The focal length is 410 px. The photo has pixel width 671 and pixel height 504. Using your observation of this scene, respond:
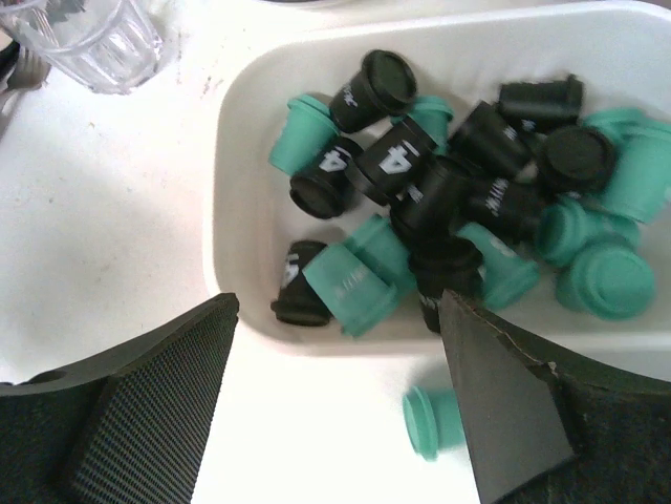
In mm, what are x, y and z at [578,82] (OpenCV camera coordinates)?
(131, -94, 223)

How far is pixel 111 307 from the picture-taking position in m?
0.26

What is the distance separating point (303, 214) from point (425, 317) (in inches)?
3.81

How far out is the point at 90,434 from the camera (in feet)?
0.22

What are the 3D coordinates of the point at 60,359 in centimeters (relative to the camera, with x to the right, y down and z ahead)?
(-17.4, 6.6, 25.5)

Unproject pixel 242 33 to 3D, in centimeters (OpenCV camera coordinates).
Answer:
(-6.8, -15.7, 28.9)

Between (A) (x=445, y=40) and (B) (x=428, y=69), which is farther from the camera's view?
(B) (x=428, y=69)

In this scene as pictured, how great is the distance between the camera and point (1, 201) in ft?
0.93

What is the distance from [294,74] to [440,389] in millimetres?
187

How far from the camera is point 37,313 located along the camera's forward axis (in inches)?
10.36

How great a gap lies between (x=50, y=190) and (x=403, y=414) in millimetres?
274

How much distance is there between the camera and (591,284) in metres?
0.19

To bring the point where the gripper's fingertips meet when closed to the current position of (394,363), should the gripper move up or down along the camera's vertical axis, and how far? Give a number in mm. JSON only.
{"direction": "down", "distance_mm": 44}

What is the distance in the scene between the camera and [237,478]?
22.9 cm

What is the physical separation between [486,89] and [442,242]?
10.7cm

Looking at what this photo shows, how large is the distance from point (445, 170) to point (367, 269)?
0.205 ft

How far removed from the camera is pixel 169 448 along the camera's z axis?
0.10 metres

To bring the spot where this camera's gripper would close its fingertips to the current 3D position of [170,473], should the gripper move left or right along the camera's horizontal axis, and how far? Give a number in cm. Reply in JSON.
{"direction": "left", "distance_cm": 3.4}

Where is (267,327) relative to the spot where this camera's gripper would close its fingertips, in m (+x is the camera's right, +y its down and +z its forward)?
(-0.028, 0.017, 0.048)

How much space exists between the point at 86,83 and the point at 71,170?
2.36 inches

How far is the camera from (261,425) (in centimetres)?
23.4

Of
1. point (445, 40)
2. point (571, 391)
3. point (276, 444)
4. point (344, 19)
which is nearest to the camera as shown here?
point (571, 391)

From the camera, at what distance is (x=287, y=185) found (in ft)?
0.84

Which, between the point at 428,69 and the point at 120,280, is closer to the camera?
the point at 428,69

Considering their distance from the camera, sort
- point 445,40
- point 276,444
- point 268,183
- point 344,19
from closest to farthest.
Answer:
point 445,40 → point 276,444 → point 268,183 → point 344,19

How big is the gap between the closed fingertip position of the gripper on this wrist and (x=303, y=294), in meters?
0.07
